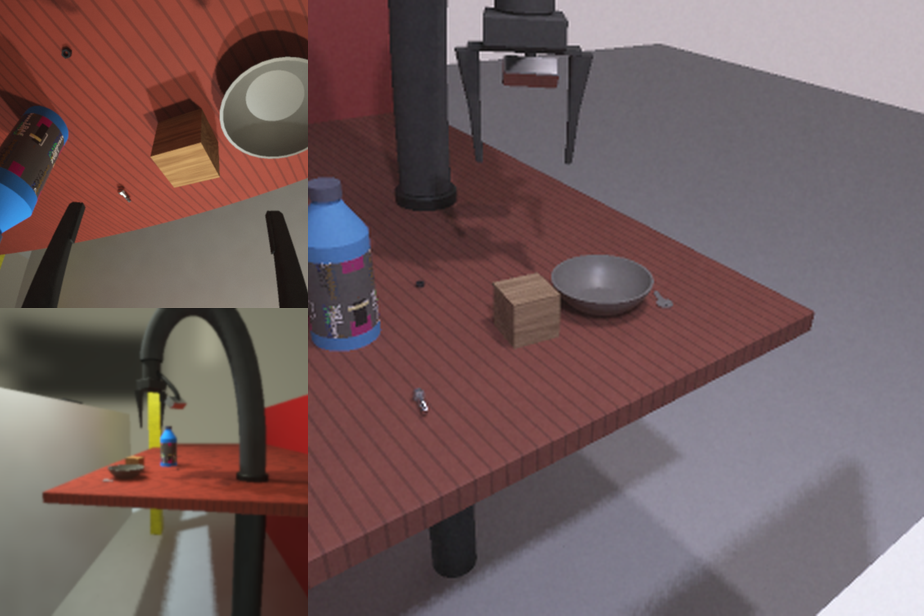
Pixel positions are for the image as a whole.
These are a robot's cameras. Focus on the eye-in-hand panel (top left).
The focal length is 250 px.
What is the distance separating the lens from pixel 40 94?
279 mm

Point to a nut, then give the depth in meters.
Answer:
[65, 54], 0.236 meters

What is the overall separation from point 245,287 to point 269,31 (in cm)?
63.8

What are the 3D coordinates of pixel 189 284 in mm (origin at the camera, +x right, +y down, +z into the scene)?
(98, 406, 710)

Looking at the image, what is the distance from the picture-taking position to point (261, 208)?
2.354 feet

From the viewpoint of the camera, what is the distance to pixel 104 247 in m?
1.10

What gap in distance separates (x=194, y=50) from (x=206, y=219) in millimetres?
710

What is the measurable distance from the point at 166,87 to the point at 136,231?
875 mm

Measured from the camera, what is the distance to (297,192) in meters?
0.66

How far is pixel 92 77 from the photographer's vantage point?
25.3 centimetres

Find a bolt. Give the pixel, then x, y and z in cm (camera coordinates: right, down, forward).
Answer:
(123,192), at (-4.7, 5.7, 37.9)

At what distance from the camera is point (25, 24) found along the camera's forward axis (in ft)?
0.71

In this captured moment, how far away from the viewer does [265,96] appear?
231 mm

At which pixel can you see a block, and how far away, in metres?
(186, 149), 0.233 metres

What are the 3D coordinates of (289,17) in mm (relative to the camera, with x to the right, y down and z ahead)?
(112, -118, 173)

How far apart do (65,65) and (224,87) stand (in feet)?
0.55

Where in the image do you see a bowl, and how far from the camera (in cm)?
(279, 107), 23.7 cm

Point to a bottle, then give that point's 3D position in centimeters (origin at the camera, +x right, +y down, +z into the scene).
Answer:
[18,173], at (-13.7, 1.9, 23.1)

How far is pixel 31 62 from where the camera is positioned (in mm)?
249
